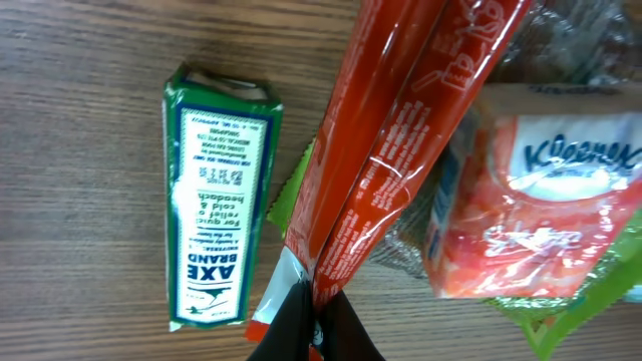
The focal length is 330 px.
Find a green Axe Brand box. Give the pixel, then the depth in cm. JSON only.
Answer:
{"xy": [222, 201], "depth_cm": 10.2}

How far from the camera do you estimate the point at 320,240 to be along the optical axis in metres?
0.080

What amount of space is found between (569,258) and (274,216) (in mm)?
108

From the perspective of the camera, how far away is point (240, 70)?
0.112m

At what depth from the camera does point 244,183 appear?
0.100 meters

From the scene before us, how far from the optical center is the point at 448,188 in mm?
102

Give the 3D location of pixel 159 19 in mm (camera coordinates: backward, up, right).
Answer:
(-101, 50, -49)

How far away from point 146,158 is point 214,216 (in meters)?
0.040

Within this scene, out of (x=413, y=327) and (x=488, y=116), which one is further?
(x=413, y=327)

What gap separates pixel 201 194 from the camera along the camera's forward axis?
0.099 m

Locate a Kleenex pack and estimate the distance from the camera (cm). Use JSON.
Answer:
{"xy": [543, 201], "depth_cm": 8.9}

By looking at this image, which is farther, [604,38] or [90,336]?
[90,336]

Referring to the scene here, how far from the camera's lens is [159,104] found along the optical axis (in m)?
0.112

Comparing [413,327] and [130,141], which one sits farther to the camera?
[413,327]

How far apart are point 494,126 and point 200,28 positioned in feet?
0.302

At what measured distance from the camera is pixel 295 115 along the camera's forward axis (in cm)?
12.3

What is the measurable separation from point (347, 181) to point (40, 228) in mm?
128

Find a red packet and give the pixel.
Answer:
(402, 150)

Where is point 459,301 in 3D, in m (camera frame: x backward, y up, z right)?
(-0.198, -0.075, 0.087)

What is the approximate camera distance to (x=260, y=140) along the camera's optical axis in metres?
0.095
